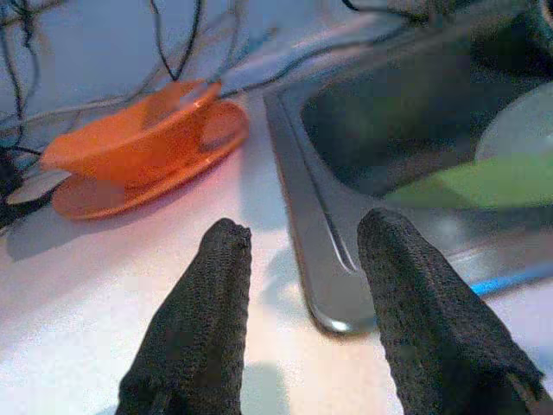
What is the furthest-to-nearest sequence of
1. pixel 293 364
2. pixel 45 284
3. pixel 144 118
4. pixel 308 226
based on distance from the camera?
pixel 144 118 > pixel 45 284 > pixel 308 226 > pixel 293 364

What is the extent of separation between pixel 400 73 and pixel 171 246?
14.43 inches

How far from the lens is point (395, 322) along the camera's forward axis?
7.8 cm

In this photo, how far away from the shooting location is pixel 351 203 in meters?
0.205

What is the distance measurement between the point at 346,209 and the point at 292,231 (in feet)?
0.110

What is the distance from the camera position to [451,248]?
0.496 feet

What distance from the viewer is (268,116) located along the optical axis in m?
0.393

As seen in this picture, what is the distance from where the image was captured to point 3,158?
49.6 cm

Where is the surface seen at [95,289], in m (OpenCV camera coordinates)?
(-0.121, 0.051, 0.230)

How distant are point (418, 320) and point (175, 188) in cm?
27.9

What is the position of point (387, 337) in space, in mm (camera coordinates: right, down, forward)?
(27, 30, 84)

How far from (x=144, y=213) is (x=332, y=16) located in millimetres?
383

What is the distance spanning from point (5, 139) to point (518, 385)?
0.661 meters

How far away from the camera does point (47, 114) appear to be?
506 mm

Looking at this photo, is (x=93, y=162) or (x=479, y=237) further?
(x=93, y=162)

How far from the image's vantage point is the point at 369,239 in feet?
0.311

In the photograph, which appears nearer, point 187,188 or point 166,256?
point 166,256

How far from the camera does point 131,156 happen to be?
0.914 feet

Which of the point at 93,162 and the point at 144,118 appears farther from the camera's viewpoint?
the point at 144,118

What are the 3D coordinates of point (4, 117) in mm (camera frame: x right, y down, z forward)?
(-408, -143, 513)

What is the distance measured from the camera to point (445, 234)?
15.9cm

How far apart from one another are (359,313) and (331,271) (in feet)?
0.092

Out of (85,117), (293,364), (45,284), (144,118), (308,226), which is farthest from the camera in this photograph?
(85,117)
